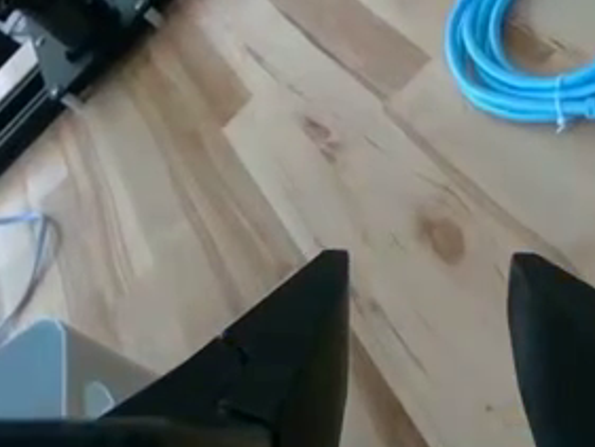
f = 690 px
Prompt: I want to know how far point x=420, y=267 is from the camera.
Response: 0.341 meters

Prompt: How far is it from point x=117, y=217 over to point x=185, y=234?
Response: 0.082 meters

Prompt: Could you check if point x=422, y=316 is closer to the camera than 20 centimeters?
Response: No

